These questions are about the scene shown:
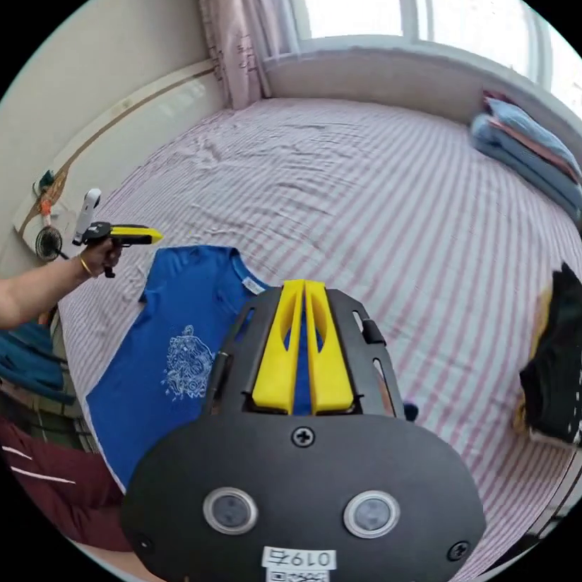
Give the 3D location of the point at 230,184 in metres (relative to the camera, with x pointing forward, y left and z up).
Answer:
(0.550, 0.192, 0.328)

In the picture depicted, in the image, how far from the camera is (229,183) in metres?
0.556

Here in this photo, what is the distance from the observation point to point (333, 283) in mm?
326

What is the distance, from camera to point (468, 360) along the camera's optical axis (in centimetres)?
21.4

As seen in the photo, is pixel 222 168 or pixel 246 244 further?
pixel 222 168

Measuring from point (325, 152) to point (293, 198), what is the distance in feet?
0.774

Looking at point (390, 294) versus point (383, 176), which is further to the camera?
point (383, 176)

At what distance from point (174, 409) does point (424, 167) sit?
2.643 ft

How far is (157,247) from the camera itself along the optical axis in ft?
1.647

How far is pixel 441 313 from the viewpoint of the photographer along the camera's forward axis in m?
0.258

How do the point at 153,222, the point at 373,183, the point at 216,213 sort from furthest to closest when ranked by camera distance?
the point at 153,222
the point at 216,213
the point at 373,183

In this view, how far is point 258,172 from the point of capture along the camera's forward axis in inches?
21.44

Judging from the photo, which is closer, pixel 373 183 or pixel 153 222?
pixel 373 183

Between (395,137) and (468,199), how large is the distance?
364mm

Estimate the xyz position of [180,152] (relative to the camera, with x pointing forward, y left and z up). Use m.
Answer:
(0.849, 0.632, 0.758)

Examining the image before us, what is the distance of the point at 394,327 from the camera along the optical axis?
0.271 metres

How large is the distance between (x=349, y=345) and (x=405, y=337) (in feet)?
0.785

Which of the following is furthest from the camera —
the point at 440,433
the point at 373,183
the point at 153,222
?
the point at 153,222

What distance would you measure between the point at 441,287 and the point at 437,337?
91mm

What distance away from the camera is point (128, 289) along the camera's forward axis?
1.521 ft

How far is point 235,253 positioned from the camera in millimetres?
406

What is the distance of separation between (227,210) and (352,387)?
535 millimetres

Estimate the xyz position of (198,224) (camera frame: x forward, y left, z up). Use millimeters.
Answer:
(501, 261, 183)
